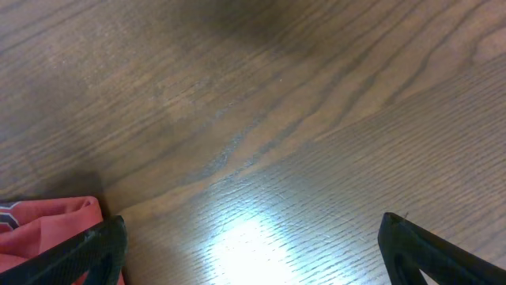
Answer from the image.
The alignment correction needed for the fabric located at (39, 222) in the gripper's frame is 7.5 in left and 3.6 in down.
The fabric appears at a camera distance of 9.0 in.
